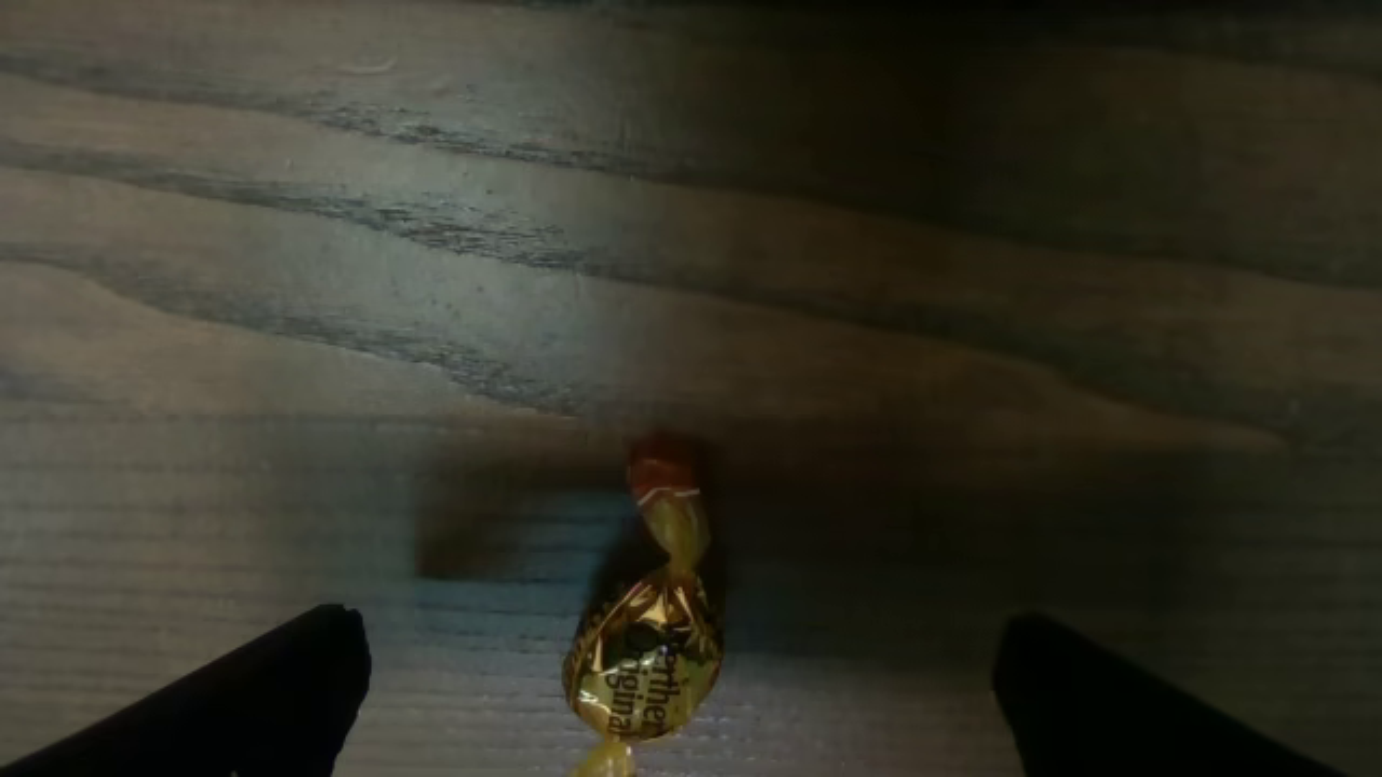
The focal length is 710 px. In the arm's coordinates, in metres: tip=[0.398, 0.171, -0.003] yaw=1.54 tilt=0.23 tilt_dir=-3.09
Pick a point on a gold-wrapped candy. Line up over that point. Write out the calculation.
Gold-wrapped candy: at (646, 644)
Spot straight below the gripper: (688, 612)
Error right in the picture ≈ -0.006 m
Error up in the picture ≈ -0.002 m
Picture right, in the arm's axes = (cos(yaw), sin(yaw)) = (cos(1.54), sin(1.54)) = (0.031, 1.000)
Picture up, in the arm's axes = (-sin(yaw), cos(yaw)) = (-1.000, 0.031)
Move = error right · picture right + error up · picture up = -0.006 · (0.031, 1.000) + (-0.002) · (-1.000, 0.031) = (0.002, -0.006) m
Target = tip + move = (0.398, 0.171) + (0.002, -0.006) = (0.400, 0.165) m
Length of the move = √(0.002² + (-0.006)²) = 0.006 m
Lined up before the move (within 0.02 m)? 0.006 < 0.02, so yes
